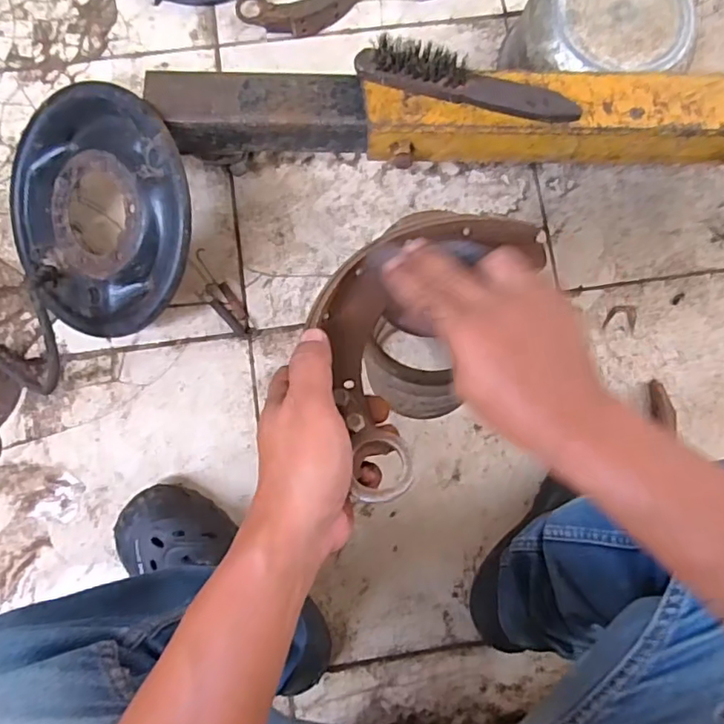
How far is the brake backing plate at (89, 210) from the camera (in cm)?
65.1
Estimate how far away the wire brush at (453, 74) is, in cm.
58.6
